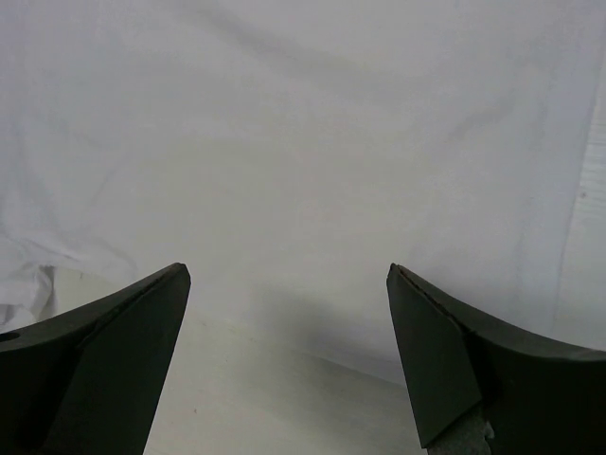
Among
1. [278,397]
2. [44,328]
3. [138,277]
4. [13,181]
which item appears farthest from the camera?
[13,181]

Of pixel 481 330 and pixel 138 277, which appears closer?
pixel 481 330

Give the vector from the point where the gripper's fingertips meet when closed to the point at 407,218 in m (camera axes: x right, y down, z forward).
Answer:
(0.063, -0.025, 0.052)

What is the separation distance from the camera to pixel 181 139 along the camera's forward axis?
0.854 feet

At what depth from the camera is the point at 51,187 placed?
31.5 cm

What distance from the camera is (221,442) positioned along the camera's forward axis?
249 millimetres

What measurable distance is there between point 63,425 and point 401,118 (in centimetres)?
19.3

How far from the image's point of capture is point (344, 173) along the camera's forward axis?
8.47 inches

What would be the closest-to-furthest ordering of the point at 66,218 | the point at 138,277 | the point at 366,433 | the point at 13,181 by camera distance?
1. the point at 366,433
2. the point at 138,277
3. the point at 66,218
4. the point at 13,181

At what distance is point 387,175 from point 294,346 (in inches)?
4.58

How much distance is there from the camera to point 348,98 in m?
0.21

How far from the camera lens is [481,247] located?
0.19 metres

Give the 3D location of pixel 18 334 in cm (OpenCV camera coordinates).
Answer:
(-6.1, 2.1, 7.8)

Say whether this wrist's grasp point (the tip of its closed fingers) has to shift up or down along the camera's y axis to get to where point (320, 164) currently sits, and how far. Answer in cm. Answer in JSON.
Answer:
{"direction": "up", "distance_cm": 5.7}

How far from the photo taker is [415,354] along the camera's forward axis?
115 mm

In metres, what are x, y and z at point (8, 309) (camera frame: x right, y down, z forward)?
(-0.272, 0.070, 0.339)

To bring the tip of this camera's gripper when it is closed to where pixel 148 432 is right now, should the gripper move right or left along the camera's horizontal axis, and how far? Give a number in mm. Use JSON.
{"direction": "left", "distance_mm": 42}

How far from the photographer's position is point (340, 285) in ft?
0.71

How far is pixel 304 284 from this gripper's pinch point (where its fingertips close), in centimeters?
7.7

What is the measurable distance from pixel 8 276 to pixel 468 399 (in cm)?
40.3

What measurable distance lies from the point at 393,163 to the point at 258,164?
8.5cm

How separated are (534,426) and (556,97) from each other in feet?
0.56

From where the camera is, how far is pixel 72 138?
0.30 meters

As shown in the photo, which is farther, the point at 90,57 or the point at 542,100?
the point at 90,57

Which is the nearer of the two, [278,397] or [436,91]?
[436,91]

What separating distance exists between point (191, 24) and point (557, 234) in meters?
0.26

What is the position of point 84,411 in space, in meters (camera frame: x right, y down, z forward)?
(-0.047, 0.039, 0.079)
